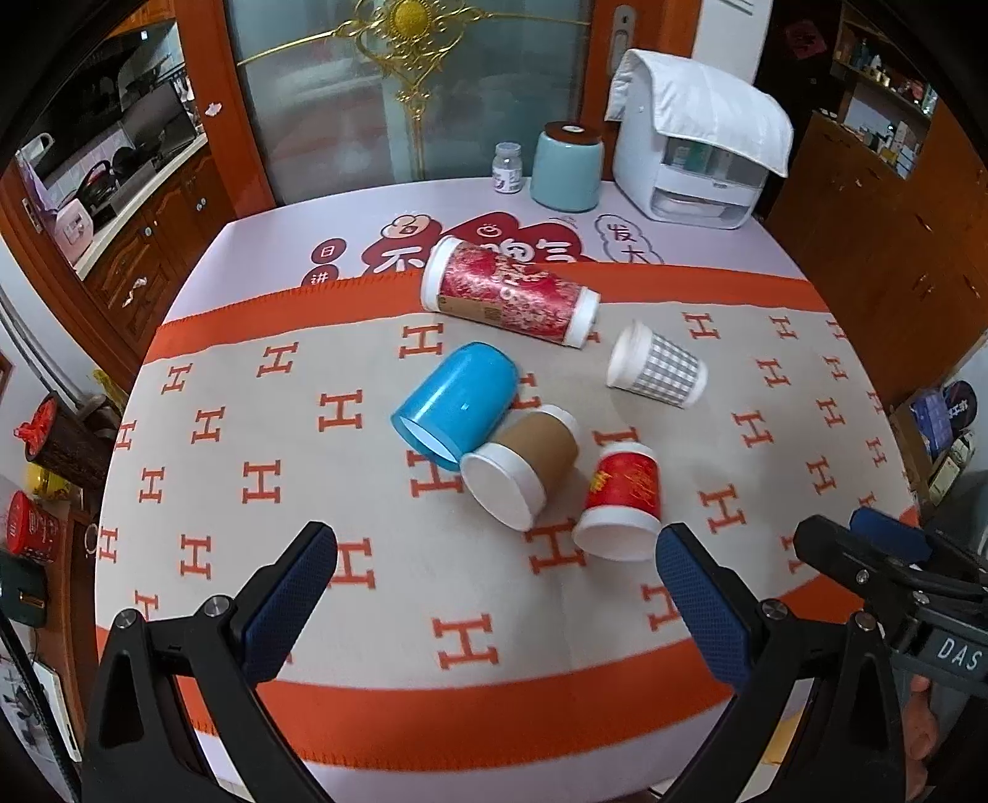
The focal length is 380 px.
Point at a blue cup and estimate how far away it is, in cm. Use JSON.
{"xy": [451, 414], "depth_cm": 28.7}
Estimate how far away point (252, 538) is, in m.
0.284
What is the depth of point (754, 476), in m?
0.322
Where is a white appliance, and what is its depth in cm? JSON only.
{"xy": [701, 140], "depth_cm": 36.6}
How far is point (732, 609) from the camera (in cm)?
6.9
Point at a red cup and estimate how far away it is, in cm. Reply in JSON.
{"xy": [619, 525], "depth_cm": 24.0}
